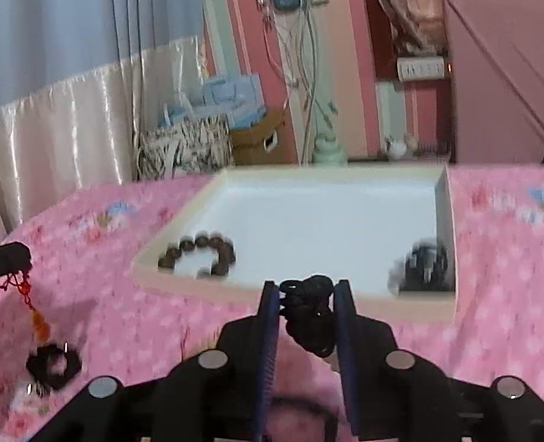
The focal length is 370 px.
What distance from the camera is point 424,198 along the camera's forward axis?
433 millimetres

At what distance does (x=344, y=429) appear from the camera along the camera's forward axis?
21.5 centimetres

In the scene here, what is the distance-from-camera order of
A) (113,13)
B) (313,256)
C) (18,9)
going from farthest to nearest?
(113,13), (18,9), (313,256)

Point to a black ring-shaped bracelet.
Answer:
[303, 441]

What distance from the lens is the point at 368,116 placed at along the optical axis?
1103 millimetres

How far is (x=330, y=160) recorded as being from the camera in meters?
1.128

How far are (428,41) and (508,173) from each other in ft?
2.271

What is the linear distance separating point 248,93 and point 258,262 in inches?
33.71

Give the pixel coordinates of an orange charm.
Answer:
(40, 322)

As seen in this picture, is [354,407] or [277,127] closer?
[354,407]

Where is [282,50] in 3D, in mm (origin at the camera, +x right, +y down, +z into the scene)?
(26, -538, 1072)

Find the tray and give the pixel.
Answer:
(323,226)

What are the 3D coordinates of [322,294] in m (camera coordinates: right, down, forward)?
(0.016, 0.024, 0.118)

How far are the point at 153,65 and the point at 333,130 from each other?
0.603 m

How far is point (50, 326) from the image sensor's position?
35.8 centimetres

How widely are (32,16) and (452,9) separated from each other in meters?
1.017

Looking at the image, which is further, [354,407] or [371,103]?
[371,103]

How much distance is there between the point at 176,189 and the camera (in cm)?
60.1

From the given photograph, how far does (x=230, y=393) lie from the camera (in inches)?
2.86

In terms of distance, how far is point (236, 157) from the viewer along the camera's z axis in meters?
1.003
